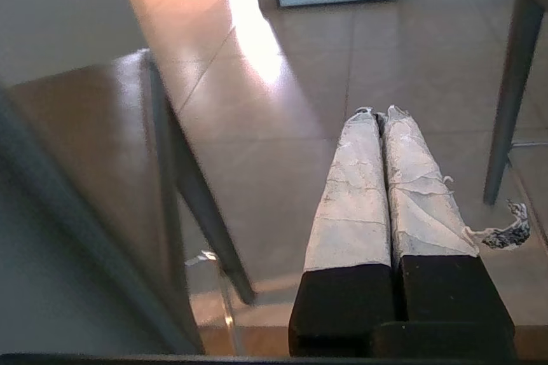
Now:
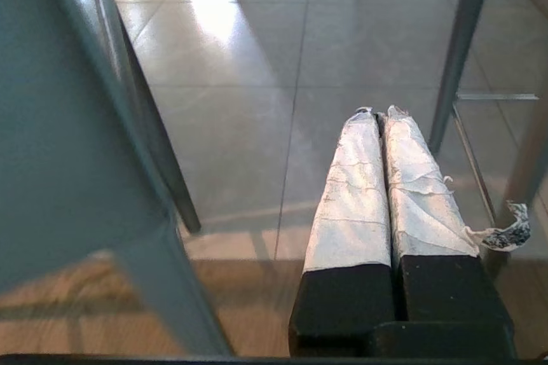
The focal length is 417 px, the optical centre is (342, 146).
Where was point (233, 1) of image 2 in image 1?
[280, 53]
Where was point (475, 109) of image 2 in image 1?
[533, 151]
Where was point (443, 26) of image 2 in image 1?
[491, 64]
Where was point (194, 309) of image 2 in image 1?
out of view
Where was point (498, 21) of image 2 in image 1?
out of view
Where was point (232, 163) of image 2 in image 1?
[281, 221]
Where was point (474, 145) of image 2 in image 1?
[534, 193]
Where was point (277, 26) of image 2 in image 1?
[322, 75]
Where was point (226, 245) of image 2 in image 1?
[276, 310]
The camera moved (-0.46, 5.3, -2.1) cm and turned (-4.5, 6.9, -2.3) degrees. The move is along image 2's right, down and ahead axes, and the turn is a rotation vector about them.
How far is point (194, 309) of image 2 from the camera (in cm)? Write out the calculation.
In image 1: out of view, so can't triangulate
Depth by eye ~ 33.0 cm
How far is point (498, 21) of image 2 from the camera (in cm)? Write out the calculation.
In image 1: out of view, so can't triangulate
Depth by eye ~ 160.7 cm
